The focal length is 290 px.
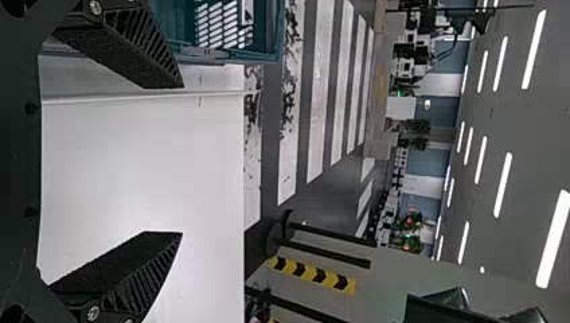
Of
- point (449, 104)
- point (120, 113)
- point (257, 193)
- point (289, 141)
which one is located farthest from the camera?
point (449, 104)

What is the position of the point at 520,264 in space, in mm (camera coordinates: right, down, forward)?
(3331, 1475, 4081)

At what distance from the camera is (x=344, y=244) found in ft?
10.130

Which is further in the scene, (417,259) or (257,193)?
(417,259)

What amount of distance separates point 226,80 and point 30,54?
17.96 inches

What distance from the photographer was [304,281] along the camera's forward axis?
2562mm

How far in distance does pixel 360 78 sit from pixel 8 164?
5.486 m

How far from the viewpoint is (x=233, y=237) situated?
66.7cm

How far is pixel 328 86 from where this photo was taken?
11.733ft

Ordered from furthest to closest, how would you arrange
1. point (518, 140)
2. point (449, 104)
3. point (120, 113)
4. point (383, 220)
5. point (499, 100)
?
point (449, 104) → point (383, 220) → point (499, 100) → point (518, 140) → point (120, 113)

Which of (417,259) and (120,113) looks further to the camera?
(417,259)

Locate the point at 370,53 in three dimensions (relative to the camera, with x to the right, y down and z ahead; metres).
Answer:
(1.654, -2.080, 5.646)

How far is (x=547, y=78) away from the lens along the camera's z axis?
13.766 ft

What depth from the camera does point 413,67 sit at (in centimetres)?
829.1

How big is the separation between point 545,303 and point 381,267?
4.039 ft

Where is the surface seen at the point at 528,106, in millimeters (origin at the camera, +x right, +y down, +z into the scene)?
(3993, -872, 4729)

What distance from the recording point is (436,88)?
508.94 inches

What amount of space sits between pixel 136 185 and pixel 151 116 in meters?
0.102

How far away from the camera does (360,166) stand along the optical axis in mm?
6415

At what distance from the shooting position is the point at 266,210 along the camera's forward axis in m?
2.528

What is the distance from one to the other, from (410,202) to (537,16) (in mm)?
10054

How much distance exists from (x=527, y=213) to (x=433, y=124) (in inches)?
392.01
